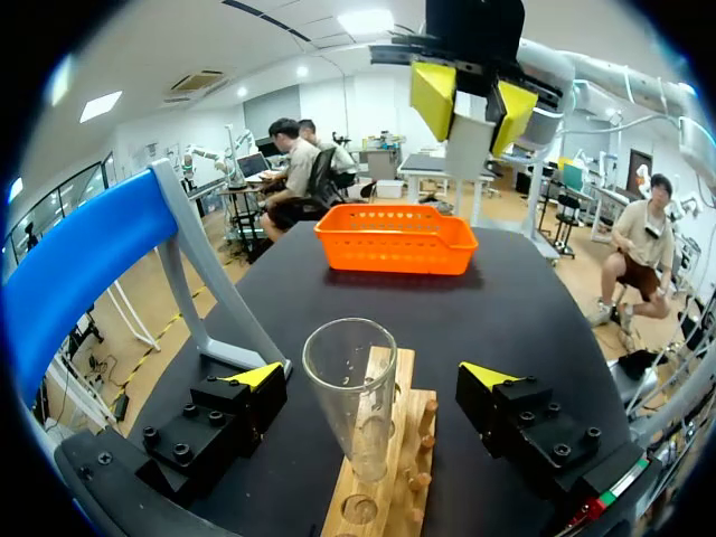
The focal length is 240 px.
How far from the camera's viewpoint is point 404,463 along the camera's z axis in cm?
16.5

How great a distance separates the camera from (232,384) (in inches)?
2.82

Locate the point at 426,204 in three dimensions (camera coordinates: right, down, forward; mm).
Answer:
(565, -740, 2196)

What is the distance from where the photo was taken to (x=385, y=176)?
3.446m

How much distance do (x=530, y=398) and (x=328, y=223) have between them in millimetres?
456

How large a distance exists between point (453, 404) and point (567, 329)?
9.87 inches

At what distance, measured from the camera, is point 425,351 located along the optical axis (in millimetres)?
292

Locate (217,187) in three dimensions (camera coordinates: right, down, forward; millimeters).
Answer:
(-1871, -1143, 2337)

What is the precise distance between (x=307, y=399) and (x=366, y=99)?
5259mm

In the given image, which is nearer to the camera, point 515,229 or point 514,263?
point 514,263

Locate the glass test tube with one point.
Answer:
(348, 394)

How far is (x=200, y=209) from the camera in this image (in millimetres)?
3819

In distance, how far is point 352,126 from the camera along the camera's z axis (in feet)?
14.142

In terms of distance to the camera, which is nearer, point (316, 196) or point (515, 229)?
point (316, 196)

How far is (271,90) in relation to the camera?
379.3 centimetres

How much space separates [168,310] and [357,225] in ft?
6.851

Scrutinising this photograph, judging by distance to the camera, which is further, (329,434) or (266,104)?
(266,104)

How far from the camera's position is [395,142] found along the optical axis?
3419 millimetres
